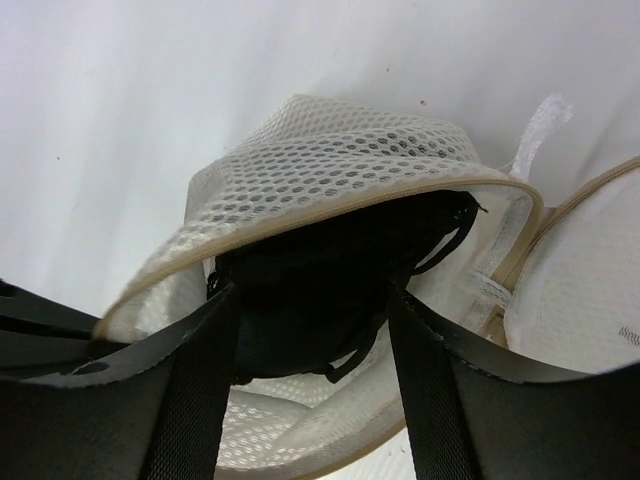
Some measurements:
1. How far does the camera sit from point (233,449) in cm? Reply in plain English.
Roughly 17.4 cm.
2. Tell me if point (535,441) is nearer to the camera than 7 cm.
yes
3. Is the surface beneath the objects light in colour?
Yes, the surface is white.
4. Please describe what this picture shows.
Two dark gripper fingers are positioned at an open white mesh bag with beige trim, which holds a black fabric item with thin straps and rests on a white surface.
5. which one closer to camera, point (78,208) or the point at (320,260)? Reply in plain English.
Looks like the point at (320,260).
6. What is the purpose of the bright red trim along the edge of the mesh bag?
The trim is beige, not red.
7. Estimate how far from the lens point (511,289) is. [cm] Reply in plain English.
Approximately 19.2 cm.
